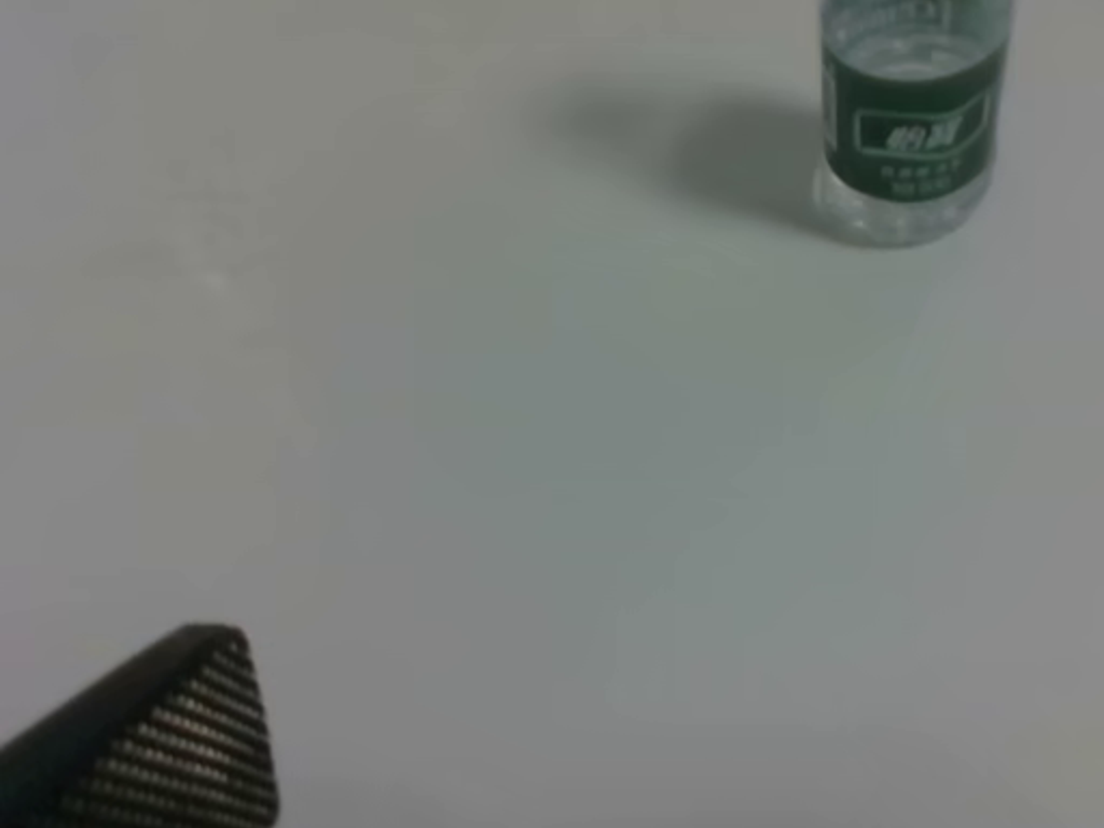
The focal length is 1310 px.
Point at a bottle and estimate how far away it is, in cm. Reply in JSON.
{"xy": [913, 80], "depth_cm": 39.1}
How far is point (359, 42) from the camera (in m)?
0.566
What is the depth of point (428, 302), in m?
0.468
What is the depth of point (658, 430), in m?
0.419
